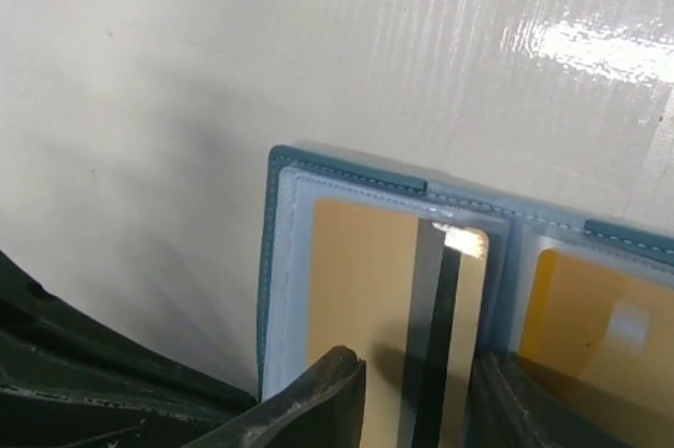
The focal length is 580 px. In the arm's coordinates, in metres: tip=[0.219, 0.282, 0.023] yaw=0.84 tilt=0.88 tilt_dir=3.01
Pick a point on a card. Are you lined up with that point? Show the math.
Card: at (667, 367)
Going straight down, the gripper lands at: (425, 357)
Offset right in the image ≈ 0.058 m
Offset up in the image ≈ 0.007 m
Image right, in the arm's axes = (cos(yaw), sin(yaw)) = (cos(0.84), sin(0.84)) = (0.667, 0.745)
Image up, in the arm's axes = (-sin(yaw), cos(yaw)) = (-0.745, 0.667)
Move = offset right × image right + offset up × image up = 0.058 × (0.667, 0.745) + 0.007 × (-0.745, 0.667) = (0.033, 0.048) m
Target = tip + move = (0.219, 0.282) + (0.033, 0.048) = (0.252, 0.330) m
Distance to move = √(0.033² + 0.048²) = 0.058 m
Lined up (within 0.02 m)? 0.058 ≥ 0.02, so no
